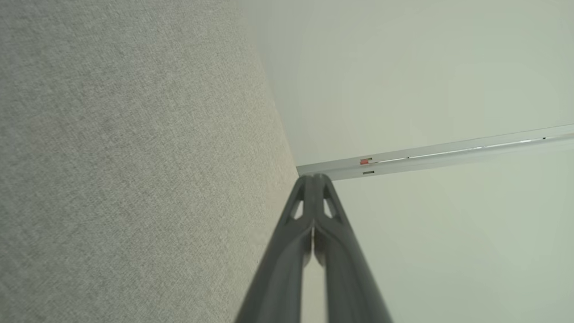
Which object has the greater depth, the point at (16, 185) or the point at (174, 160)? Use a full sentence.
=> Of the point at (16, 185) and the point at (174, 160), the camera is farther from the point at (174, 160).
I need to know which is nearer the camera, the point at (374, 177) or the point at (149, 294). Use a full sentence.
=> Measured from the camera, the closer of the point at (374, 177) and the point at (149, 294) is the point at (149, 294).
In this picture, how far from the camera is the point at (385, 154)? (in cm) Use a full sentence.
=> The point at (385, 154) is at a depth of 78.5 cm.
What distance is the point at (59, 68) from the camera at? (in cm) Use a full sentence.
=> The camera sees the point at (59, 68) at a depth of 15.3 cm.
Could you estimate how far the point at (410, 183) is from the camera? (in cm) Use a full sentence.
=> The camera sees the point at (410, 183) at a depth of 80.8 cm.
